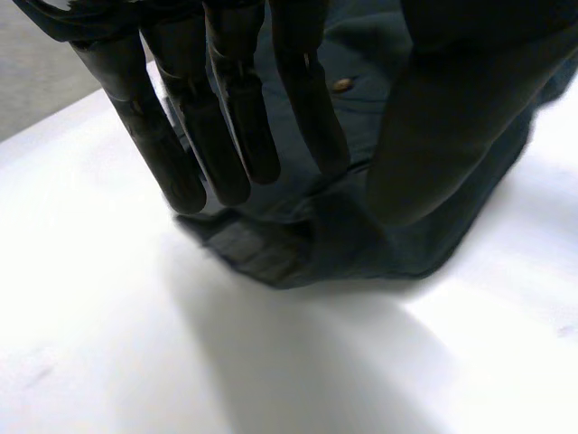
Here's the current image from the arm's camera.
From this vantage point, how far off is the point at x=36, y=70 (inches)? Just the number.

23.7

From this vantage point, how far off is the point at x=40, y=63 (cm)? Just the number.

60.3

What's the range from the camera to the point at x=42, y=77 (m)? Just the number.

0.613

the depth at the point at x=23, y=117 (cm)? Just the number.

61.6

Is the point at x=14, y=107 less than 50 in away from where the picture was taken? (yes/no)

Yes.

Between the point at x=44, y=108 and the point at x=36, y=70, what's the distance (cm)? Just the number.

6.3

